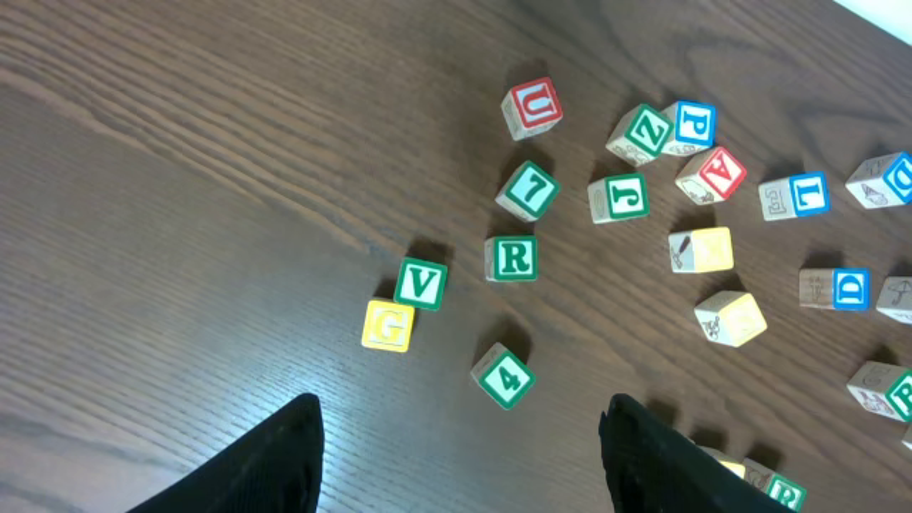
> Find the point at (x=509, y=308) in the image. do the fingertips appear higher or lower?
lower
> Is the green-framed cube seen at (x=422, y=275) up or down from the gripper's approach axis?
down
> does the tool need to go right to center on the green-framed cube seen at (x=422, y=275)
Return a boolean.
false
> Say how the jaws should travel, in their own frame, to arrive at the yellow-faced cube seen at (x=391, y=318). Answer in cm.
4 centimeters left; 10 centimeters down; 18 centimeters forward
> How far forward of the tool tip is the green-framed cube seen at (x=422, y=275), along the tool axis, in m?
around 0.20 meters
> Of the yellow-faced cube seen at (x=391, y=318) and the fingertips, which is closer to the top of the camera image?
the yellow-faced cube seen at (x=391, y=318)
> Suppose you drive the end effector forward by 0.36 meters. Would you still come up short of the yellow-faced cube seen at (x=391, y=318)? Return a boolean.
false
